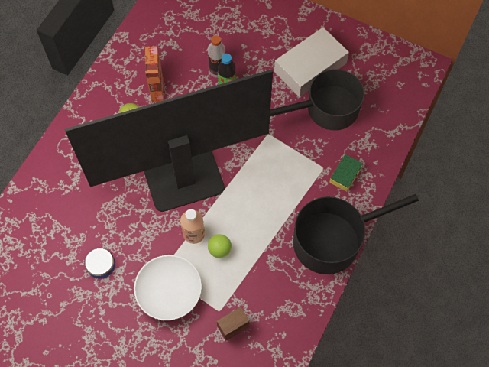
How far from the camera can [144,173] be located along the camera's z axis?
7.553 ft

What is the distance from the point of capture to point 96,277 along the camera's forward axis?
2.156m

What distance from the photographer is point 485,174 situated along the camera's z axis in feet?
10.992

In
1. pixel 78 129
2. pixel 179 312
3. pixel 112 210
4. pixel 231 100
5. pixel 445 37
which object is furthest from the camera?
pixel 445 37

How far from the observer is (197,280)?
213.2cm

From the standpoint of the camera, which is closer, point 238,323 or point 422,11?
point 238,323

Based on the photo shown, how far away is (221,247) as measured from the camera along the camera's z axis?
214.8cm

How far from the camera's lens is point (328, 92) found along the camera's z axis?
2431mm

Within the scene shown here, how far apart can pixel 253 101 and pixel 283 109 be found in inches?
11.23

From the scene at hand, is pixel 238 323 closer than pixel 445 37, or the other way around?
pixel 238 323

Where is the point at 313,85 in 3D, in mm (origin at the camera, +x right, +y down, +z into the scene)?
(218, -310, 2371)

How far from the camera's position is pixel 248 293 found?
7.078ft

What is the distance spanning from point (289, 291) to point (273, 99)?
25.25 inches

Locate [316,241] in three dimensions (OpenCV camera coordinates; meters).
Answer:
(0.213, 0.173, 2.218)

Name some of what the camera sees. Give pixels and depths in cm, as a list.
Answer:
- can (99, 263): 215.6 cm
- bowl (167, 287): 215.8 cm

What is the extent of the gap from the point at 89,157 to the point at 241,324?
0.607m

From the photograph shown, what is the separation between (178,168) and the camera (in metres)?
2.157

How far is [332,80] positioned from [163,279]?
0.835 meters
